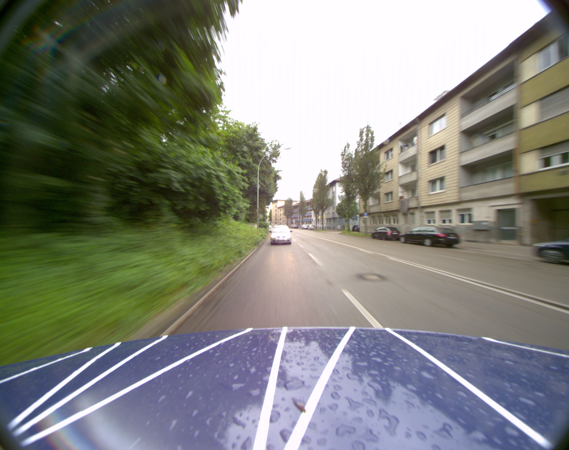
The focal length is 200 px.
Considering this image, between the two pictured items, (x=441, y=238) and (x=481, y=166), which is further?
(x=481, y=166)

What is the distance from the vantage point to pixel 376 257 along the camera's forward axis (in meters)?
10.7

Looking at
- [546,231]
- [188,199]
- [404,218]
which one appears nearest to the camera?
[188,199]

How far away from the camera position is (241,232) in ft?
40.5

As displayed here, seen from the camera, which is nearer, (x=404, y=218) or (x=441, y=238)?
(x=441, y=238)

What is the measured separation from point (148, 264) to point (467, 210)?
72.0ft

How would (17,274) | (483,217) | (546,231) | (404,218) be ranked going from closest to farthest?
1. (17,274)
2. (546,231)
3. (483,217)
4. (404,218)

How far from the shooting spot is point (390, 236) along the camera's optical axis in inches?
791

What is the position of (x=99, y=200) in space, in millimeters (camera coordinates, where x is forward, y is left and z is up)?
(4809, 4466, 629)

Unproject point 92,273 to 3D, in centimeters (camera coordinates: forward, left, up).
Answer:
(355, 344, -82)

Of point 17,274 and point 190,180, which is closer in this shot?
point 17,274

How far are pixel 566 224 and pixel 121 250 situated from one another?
22236 millimetres

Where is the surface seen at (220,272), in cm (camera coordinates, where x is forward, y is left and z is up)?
(635, 207, -144)

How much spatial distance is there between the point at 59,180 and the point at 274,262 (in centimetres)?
681

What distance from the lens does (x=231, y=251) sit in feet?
26.7

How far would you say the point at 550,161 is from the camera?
11.5 meters

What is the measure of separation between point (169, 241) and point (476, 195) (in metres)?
20.9

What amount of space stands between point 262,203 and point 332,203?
19166mm

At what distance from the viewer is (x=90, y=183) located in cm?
452

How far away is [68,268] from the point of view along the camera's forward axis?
10.7ft

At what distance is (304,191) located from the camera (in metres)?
78.1

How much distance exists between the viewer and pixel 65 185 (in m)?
4.82

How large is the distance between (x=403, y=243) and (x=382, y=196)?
13.6 meters
